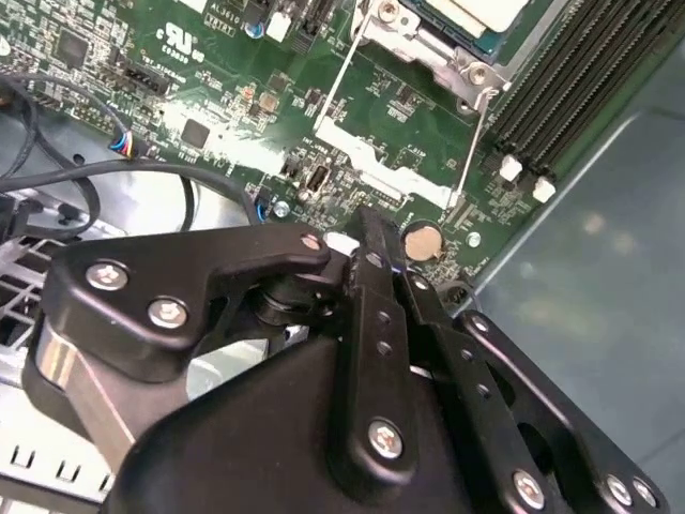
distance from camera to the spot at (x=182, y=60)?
18.3 centimeters.

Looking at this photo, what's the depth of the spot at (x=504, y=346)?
11.3 centimeters.

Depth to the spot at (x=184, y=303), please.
7.3 centimeters.

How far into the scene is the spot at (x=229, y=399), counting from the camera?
6.4 centimeters.

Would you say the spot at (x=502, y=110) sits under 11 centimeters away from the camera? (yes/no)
No.

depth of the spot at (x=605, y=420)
13.9 centimeters.

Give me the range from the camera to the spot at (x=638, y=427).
12.9 centimeters.

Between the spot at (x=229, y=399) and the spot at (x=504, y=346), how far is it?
7.8 centimeters.

